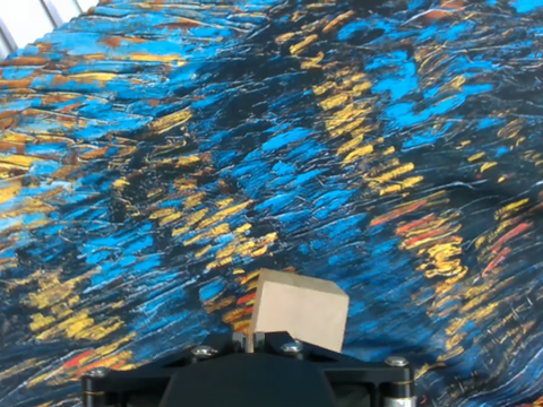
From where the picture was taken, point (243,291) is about 40.1 cm away.
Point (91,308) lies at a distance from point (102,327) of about 1.8 cm.
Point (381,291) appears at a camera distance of 40.7 cm.
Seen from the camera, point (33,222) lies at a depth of 39.0 cm.
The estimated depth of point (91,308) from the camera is 39.2 cm.
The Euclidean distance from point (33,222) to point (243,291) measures 17.2 cm.
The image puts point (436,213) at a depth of 40.7 cm.
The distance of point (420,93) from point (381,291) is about 15.8 cm.
